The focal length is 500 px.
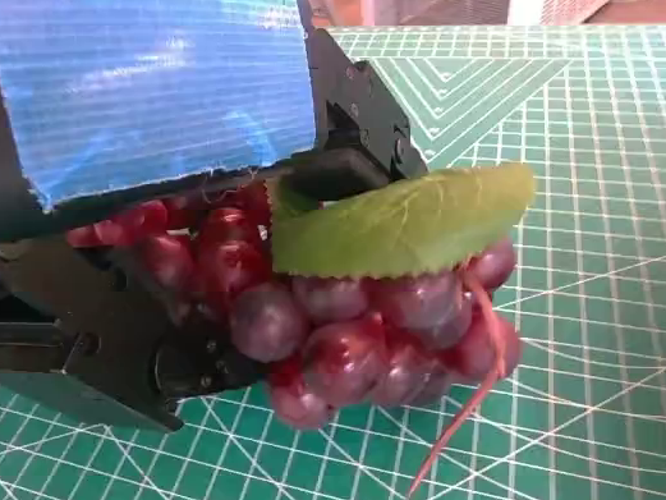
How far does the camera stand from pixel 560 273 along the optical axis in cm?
16.8

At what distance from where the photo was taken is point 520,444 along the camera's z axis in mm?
130

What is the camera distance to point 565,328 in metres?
0.15

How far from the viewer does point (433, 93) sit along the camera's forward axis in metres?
0.26

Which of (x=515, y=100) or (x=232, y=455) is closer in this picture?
(x=232, y=455)

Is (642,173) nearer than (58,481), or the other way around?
(58,481)

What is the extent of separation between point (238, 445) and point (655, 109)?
22.2cm

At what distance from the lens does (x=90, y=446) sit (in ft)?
0.47

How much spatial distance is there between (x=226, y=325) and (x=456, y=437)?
0.07 meters

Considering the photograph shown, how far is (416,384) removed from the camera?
11.5 centimetres

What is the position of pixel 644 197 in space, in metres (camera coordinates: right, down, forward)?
(0.115, -0.019, 0.187)

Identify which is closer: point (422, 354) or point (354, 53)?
point (422, 354)

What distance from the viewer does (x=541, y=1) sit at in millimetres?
1551

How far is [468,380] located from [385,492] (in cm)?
3.6

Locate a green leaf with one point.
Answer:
[402, 219]

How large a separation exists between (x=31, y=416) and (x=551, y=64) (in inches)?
10.88

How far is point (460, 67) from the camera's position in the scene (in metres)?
0.27

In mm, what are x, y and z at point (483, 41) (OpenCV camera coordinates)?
(86, -119, 289)
